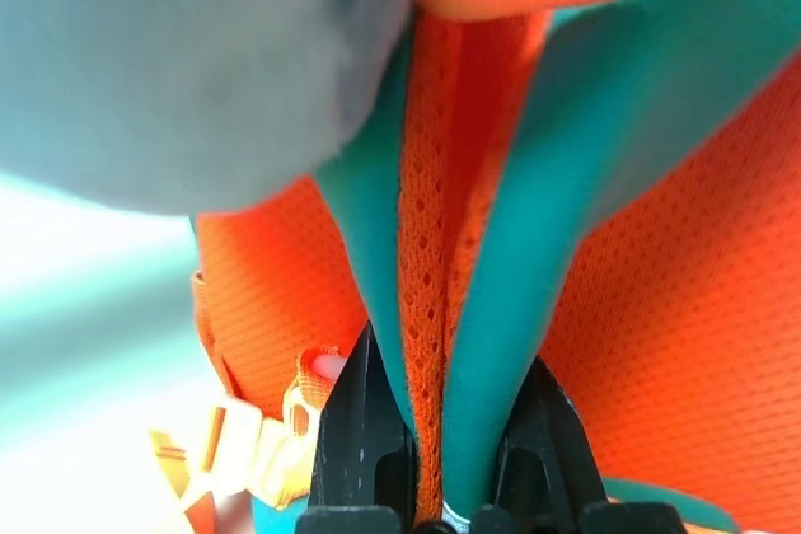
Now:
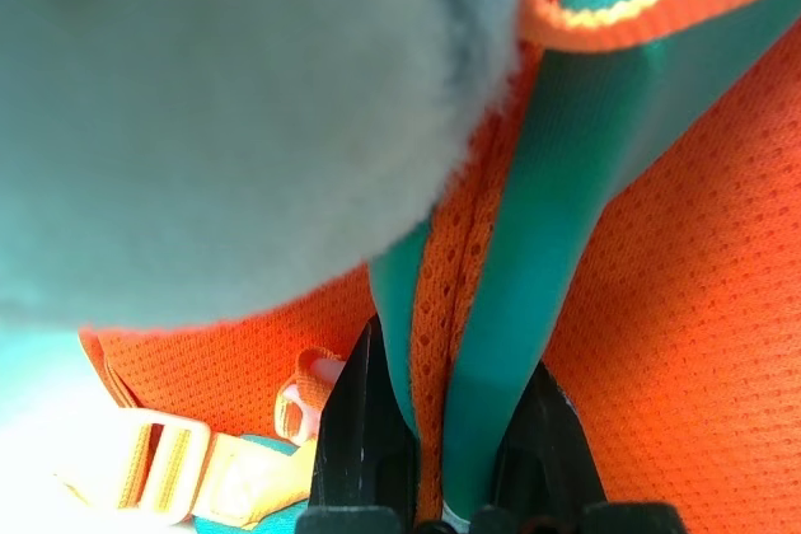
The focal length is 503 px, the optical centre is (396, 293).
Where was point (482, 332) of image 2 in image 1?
moved
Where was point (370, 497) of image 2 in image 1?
on the gripper
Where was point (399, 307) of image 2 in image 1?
moved
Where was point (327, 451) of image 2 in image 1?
on the gripper
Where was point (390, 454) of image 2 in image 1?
on the gripper
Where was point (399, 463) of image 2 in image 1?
on the gripper
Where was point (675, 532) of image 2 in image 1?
on the gripper
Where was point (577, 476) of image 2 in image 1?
on the gripper
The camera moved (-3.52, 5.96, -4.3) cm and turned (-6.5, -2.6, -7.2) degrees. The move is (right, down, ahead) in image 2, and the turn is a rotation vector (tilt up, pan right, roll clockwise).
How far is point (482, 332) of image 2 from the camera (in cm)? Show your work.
Match in image 1: it moved, so can't triangulate
Estimated depth ≈ 7.7 cm
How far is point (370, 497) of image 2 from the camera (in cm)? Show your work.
Match in image 1: it moves with the camera, so can't triangulate
Estimated depth ≈ 7.1 cm
